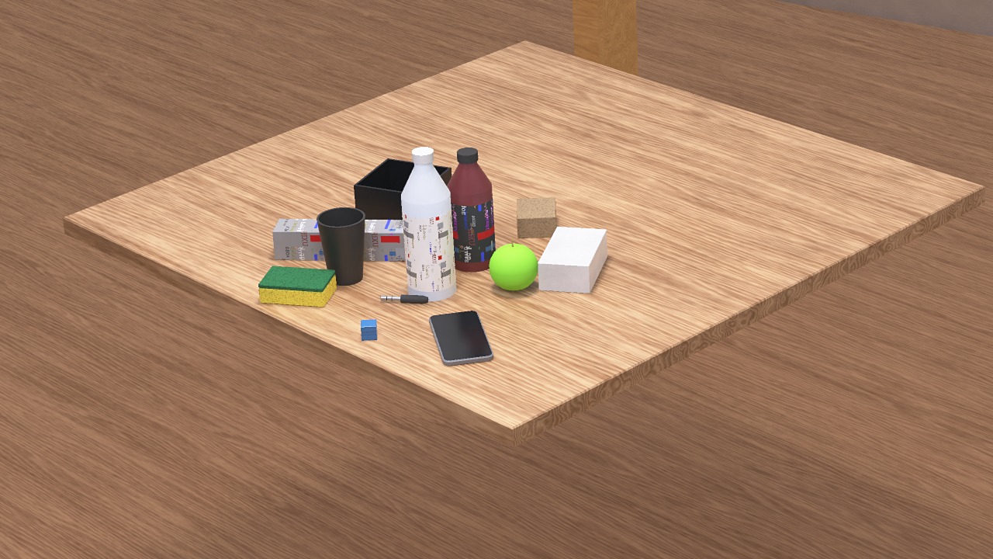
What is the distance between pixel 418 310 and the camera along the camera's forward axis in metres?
3.465

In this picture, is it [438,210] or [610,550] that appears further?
[610,550]

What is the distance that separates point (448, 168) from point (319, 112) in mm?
2857

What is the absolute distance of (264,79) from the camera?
6.809 meters

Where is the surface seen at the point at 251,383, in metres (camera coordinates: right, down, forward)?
(-0.514, 0.219, 5.209)

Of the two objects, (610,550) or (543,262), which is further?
(610,550)

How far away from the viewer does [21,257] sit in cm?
584.0

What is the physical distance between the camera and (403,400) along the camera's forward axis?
5111 millimetres

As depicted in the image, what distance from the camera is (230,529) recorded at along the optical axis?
468.7cm

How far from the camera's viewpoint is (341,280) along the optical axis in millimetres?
3543

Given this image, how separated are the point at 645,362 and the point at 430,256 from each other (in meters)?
0.359

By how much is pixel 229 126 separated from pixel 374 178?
110.62 inches

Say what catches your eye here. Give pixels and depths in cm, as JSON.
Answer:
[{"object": "cube", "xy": [368, 329], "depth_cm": 338.2}, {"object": "bottle", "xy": [472, 213], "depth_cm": 352.6}]

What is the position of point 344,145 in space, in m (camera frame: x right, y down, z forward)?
(-0.245, -0.217, 4.017)

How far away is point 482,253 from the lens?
3556 millimetres

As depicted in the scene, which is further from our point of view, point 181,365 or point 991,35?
point 991,35

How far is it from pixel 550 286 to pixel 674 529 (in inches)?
48.24

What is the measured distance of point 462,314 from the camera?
134.90 inches
